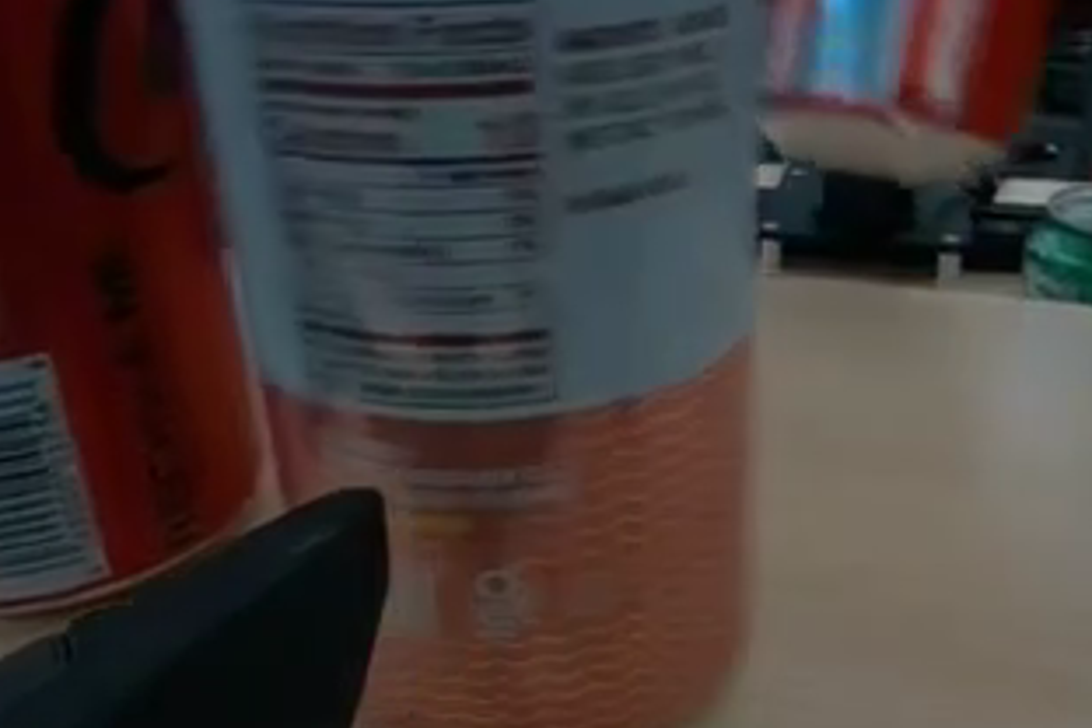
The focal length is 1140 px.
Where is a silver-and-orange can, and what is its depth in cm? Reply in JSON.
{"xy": [488, 239], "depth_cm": 11.6}
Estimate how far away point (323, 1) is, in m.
0.108
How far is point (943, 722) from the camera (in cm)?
16.8
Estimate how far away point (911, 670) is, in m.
0.179
